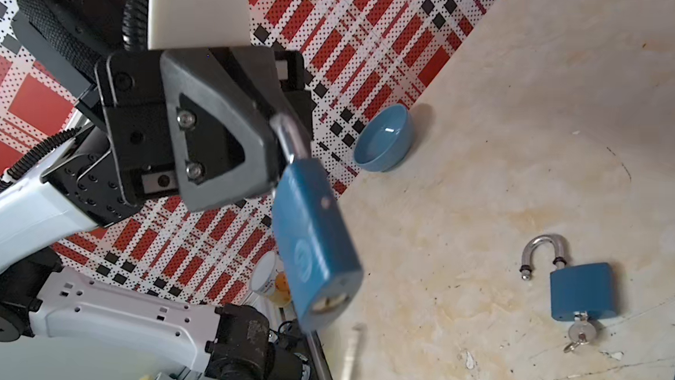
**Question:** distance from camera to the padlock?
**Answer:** 9.7cm

